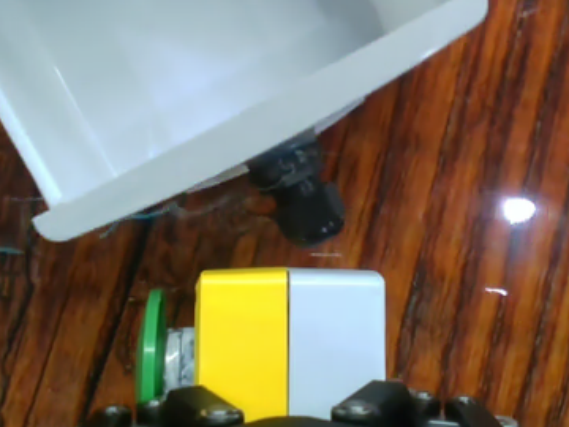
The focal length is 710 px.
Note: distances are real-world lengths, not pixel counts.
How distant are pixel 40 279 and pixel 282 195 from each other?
0.138 metres

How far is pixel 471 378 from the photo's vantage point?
33.6cm

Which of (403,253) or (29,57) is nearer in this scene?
(29,57)

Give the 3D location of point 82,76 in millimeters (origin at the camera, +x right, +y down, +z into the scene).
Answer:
(-89, -61, 317)

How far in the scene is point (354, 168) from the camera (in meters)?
0.327

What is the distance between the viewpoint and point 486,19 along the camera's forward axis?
0.325m

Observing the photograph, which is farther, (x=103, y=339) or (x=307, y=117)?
(x=103, y=339)

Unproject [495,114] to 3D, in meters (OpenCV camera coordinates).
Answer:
(0.098, -0.046, 0.328)

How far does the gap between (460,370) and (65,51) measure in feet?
0.758

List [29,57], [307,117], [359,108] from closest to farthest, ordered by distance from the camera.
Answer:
[307,117] → [29,57] → [359,108]

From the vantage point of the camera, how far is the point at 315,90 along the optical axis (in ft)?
0.763

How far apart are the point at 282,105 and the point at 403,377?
161 mm

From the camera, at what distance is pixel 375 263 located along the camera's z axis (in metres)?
0.330

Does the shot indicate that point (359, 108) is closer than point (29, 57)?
No

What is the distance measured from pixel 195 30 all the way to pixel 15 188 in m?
0.107

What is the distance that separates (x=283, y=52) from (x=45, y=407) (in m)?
0.193

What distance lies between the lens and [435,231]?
330 millimetres

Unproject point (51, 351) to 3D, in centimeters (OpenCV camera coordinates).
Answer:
(-10.5, 6.2, 32.8)

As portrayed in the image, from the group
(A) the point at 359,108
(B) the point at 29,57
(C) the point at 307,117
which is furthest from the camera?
(A) the point at 359,108

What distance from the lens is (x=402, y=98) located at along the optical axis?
1.070 ft

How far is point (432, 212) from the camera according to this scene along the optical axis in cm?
33.0

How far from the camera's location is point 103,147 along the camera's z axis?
31.8 centimetres

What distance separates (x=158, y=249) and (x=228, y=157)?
106mm
